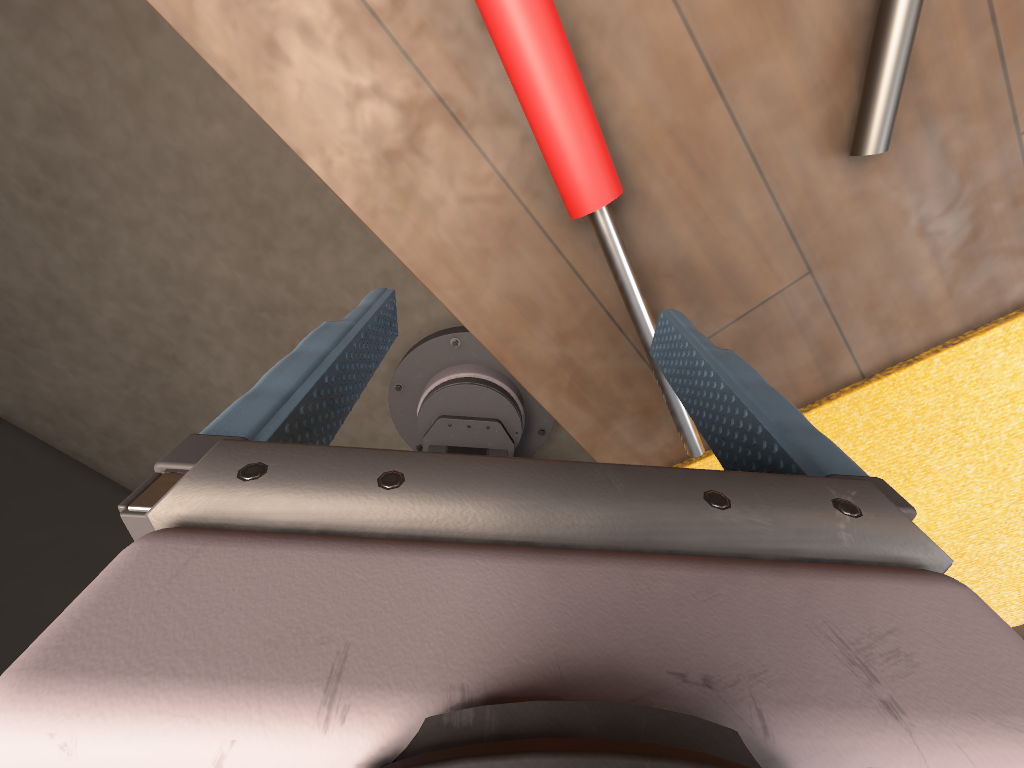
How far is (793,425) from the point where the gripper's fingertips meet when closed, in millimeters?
122

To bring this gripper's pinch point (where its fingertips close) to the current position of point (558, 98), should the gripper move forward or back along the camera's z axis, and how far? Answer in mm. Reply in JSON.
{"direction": "forward", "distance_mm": 27}

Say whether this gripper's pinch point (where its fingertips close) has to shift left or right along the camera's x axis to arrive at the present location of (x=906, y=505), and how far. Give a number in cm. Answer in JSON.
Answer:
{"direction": "right", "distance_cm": 7.9}

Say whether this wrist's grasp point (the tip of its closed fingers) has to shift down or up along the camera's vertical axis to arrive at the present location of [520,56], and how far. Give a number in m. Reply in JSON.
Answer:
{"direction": "up", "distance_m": 0.149}

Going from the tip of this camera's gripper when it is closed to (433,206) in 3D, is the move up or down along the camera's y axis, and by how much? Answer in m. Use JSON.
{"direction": "up", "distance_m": 0.099}

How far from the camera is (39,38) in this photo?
80.7 centimetres

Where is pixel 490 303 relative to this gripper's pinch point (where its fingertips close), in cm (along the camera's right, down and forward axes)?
(-2.5, -3.5, 13.3)

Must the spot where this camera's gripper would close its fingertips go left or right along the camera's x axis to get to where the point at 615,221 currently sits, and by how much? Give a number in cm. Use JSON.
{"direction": "right", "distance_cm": 6.3}

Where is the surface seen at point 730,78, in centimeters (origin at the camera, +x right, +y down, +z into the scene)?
(13.9, -19.5, 26.3)

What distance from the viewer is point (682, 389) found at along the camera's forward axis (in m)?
0.170

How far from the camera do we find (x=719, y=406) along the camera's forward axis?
0.140m

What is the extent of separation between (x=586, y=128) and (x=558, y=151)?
0.020 metres

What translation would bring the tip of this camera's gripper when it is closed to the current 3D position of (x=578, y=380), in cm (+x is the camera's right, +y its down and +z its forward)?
(5.3, 2.8, 16.9)

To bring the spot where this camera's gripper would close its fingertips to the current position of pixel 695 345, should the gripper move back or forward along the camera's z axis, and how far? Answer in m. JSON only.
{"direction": "back", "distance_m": 0.041}

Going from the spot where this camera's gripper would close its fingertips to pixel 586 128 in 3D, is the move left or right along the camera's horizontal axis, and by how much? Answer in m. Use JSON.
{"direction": "right", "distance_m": 0.036}

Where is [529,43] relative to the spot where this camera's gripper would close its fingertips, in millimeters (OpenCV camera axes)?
(2, -152, 15)

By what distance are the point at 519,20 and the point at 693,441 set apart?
0.326 metres

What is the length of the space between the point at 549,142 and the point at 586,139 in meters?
0.022

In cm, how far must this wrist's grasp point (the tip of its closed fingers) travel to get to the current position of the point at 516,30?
15.8

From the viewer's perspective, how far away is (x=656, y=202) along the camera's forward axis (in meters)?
0.300
